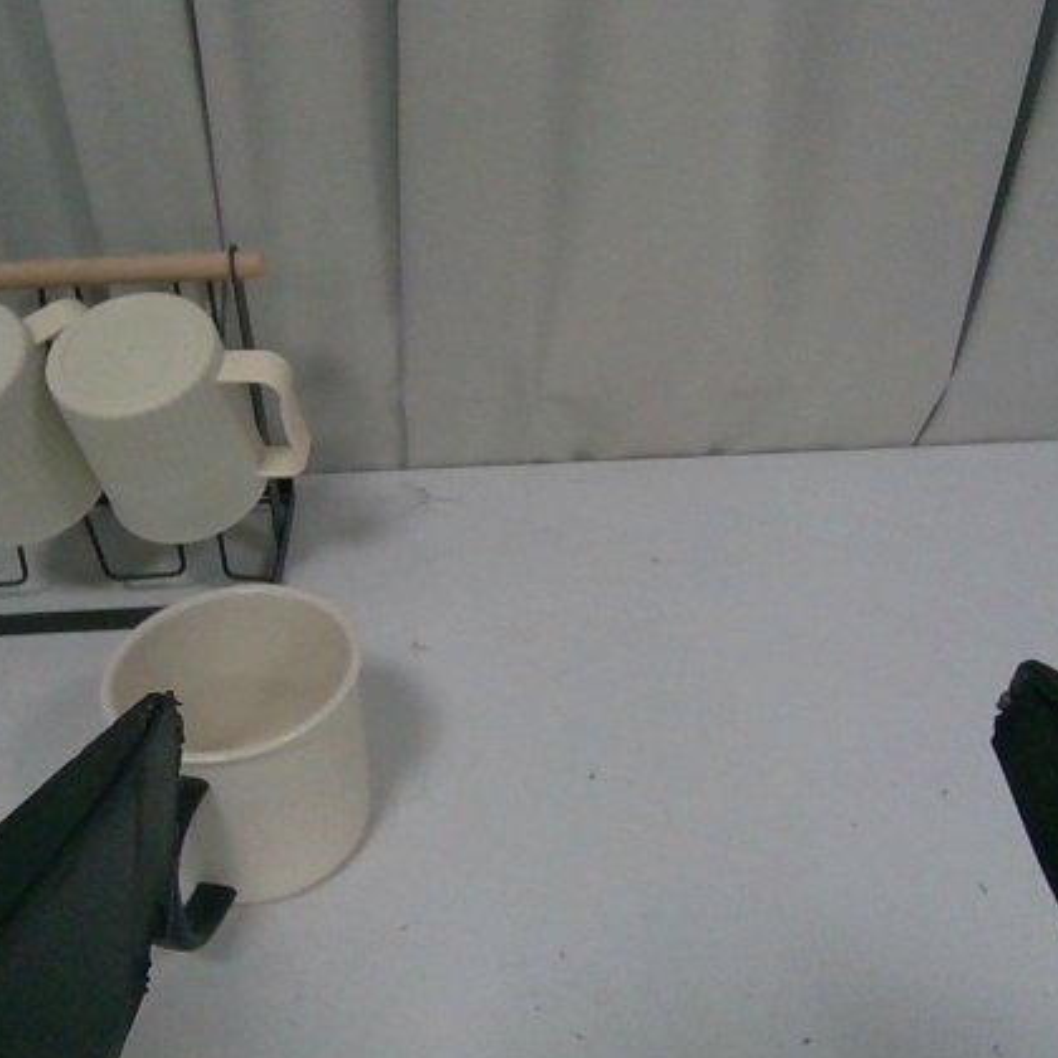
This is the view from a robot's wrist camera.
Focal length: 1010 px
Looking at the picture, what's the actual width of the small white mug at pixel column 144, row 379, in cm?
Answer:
9.6
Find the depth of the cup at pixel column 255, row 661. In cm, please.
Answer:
42.8
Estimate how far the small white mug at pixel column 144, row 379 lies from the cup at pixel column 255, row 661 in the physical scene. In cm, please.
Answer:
12.9
